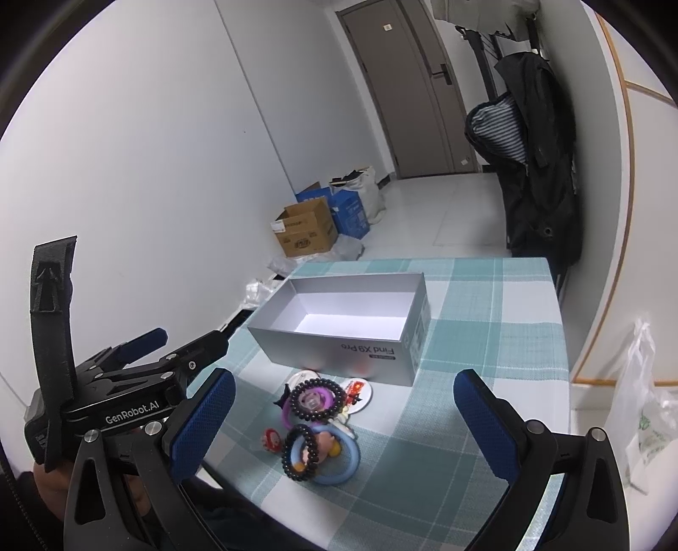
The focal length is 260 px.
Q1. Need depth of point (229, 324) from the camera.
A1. 112.7 centimeters

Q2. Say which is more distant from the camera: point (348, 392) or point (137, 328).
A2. point (137, 328)

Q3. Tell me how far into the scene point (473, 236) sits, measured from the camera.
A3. 118.3 centimeters

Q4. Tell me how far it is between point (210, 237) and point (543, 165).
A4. 118.0 centimeters

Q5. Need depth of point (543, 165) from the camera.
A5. 31.0 centimeters

